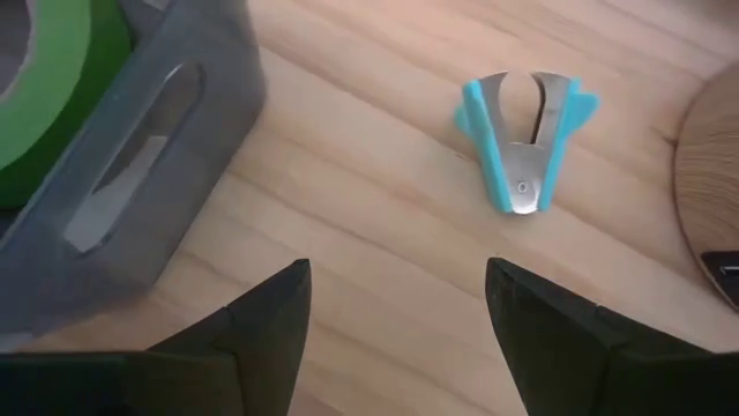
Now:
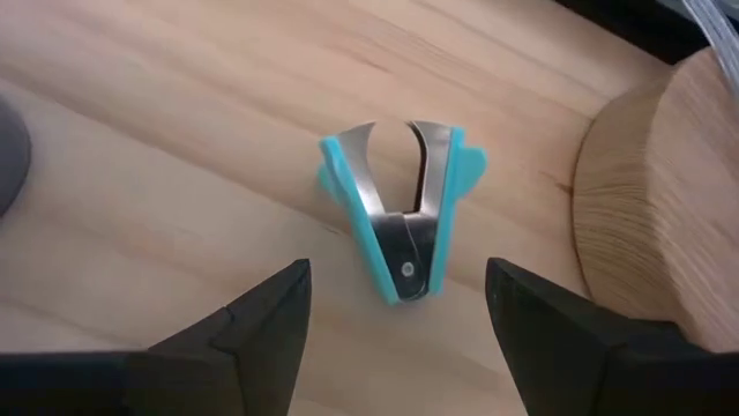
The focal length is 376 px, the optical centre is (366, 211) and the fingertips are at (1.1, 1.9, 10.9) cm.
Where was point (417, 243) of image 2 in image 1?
[531, 167]
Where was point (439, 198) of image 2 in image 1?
[553, 132]
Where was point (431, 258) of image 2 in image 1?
[542, 181]
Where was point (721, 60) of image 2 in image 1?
out of view
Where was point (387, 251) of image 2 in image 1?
[507, 170]
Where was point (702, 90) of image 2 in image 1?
out of view
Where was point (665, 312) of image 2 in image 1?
out of view
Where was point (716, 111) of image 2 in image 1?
out of view
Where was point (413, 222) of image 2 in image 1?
[530, 151]
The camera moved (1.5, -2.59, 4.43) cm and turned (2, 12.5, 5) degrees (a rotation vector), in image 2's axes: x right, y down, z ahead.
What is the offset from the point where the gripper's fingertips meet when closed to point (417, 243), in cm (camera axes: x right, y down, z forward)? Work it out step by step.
Same point in image 1: (531, 167)
Lens distortion: small
Without the rotation = (531, 167) rotated by (-2, -12.5, -5) degrees = (437, 173)
Disparity in y = 173 - 243 = -70 px
Pixels from centre = 173 - 211 = -38 px
Depth = (focal length * move down - pixels from centre * move ahead) / disparity = (376 * (-2.59) - (-38) * 4.43) / (-70) = (-973.84 - (-168.34)) / (-70) = -805.5 / (-70) = 11.5 cm
Right of the camera = (x - centre x) * depth / focal length = (417 - 366) * 11.5 / 376 = 1.6 cm
Down from the camera = (y - centre y) * depth / focal length = (243 - 211) * 11.5 / 376 = 1.0 cm
From the fingertips = (right, down, depth) - fingertips = (1.6, 1.0, 11.5) - (1.1, 1.9, 10.9) = (0.5, -0.9, 0.6) cm
Is that point where the fingertips would close? maybe
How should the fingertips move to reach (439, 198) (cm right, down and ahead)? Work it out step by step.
Same point in image 1: (553, 132)
Lens distortion: small
Without the rotation = (553, 132) rotated by (-2, -12.5, -5) degrees = (452, 140)
Disparity in y = 140 - 198 = -58 px
Pixels from centre = 140 - 211 = -71 px
Depth = (focal length * move down - pixels from centre * move ahead) / disparity = (376 * (-2.59) - (-71) * 4.43) / (-58) = (-973.84 - (-314.53)) / (-58) = -659.31 / (-58) = 11.4 cm
Right of the camera = (x - centre x) * depth / focal length = (439 - 366) * 11.4 / 376 = 2.2 cm
Down from the camera = (y - centre y) * depth / focal length = (198 - 211) * 11.4 / 376 = -0.4 cm
From the fingertips = (right, down, depth) - fingertips = (2.2, -0.4, 11.4) - (1.1, 1.9, 10.9) = (1.1, -2.3, 0.5) cm
Is that point where the fingertips would close? no
